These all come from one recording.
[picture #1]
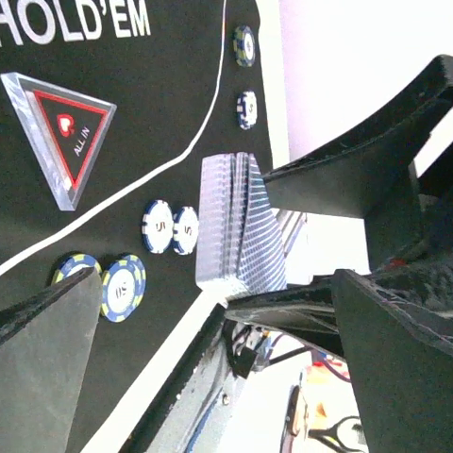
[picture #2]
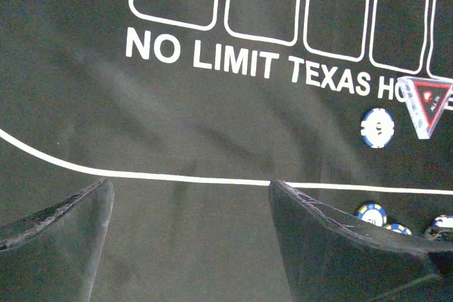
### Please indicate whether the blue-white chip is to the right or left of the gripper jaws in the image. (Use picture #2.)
right

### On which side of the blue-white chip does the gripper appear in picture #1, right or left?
right

